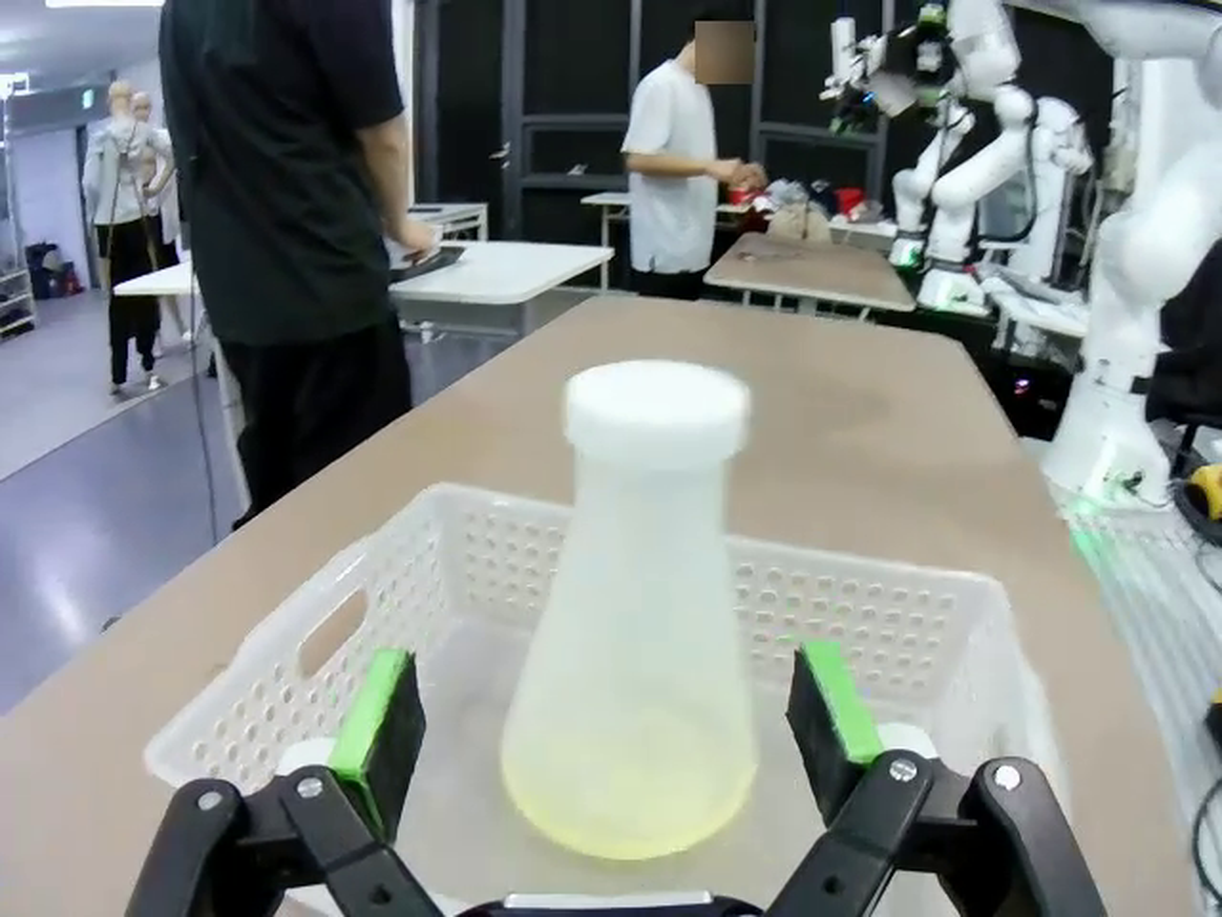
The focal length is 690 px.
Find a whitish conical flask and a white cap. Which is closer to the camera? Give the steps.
Whitish conical flask: at (631, 755), depth ≈ 20.4 cm
White cap: at (659, 415), depth ≈ 17.8 cm
Depths: 17.8 < 20.4
Answer: white cap
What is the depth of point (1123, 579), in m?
0.637
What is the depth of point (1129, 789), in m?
0.245
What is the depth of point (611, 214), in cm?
472.2
